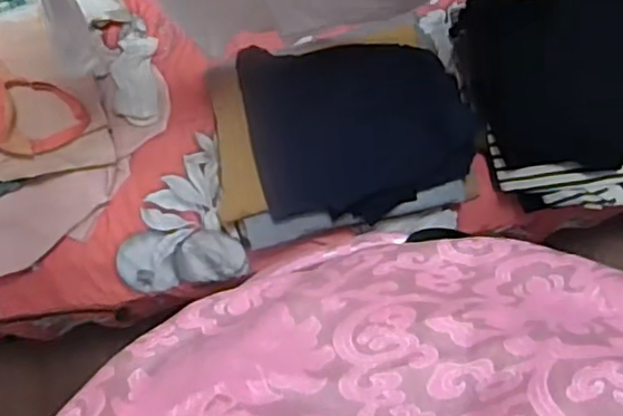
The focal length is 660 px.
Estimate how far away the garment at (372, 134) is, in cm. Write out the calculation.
Endpoints: (248, 134), (478, 134)
Real size ≈ 33.6 cm
Size in pixels = 478 − 248 = 230 px
Distance from the camera = focal length × real size ÷ size in pixels = 660 × 33.6 ÷ 230 = 96.4 cm
